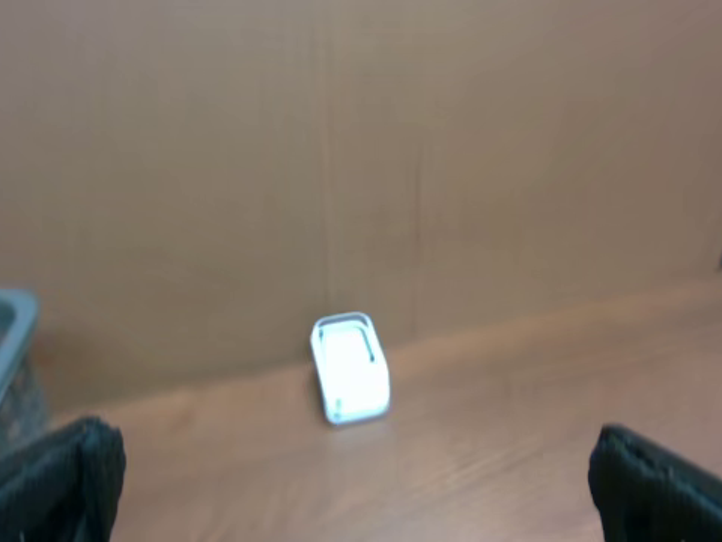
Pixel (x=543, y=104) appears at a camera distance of 70.5 centimeters.
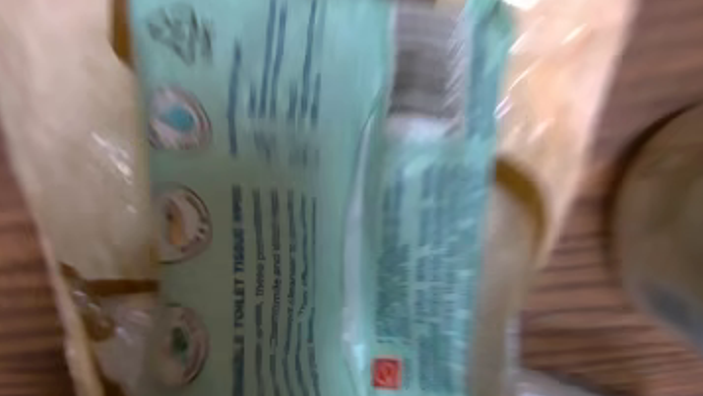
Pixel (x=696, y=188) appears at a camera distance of 12.8 centimeters.
